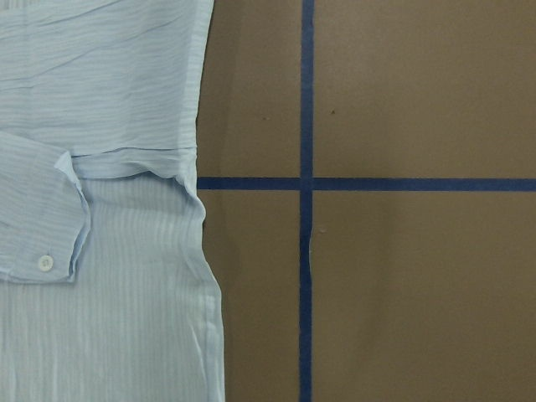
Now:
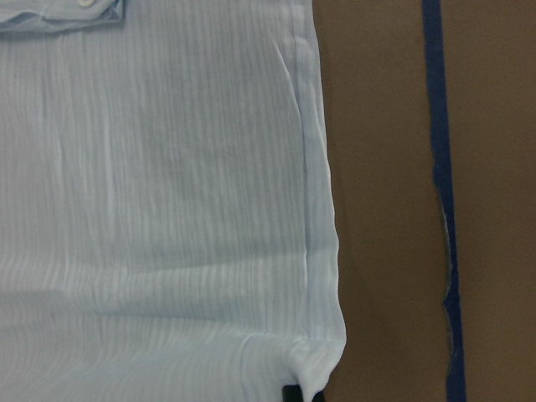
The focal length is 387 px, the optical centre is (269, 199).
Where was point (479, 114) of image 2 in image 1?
[333, 398]
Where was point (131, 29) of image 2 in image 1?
[81, 291]
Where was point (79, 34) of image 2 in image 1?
[38, 287]
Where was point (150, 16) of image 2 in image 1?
[97, 283]
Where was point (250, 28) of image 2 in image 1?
[175, 307]
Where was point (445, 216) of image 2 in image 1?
out of view
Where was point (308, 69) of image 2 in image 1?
[215, 347]
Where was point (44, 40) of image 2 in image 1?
[8, 286]
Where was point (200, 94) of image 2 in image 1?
[132, 352]
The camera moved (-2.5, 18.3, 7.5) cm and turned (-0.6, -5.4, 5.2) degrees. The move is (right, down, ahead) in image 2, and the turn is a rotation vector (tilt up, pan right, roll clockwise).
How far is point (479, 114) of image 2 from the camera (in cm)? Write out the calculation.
In image 1: (333, 398)
Lens distortion: small
Without the rotation = (333, 398) rotated by (0.6, 5.4, -5.2) degrees = (389, 389)
Parallax in y = 389 − 114 = 275 px
Pixels from centre = 389 − 199 = 190 px
Depth = (focal length × move down − pixels from centre × move ahead) / parallax = (387 × 18.3 − 190 × 7.5) / 275 = (7082.1 − 1425) / 275 = 5657.1 / 275 = 20.6 cm
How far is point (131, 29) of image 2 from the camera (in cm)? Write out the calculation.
In image 1: (81, 291)
Lens distortion: small
Without the rotation = (81, 291) rotated by (0.6, 5.4, -5.2) degrees = (133, 298)
Parallax in y = 298 − 29 = 269 px
Pixels from centre = 298 − 199 = 99 px
Depth = (focal length × move down − pixels from centre × move ahead) / parallax = (387 × 18.3 − 99 × 7.5) / 269 = (7082.1 − 742.5) / 269 = 6339.6 / 269 = 23.6 cm
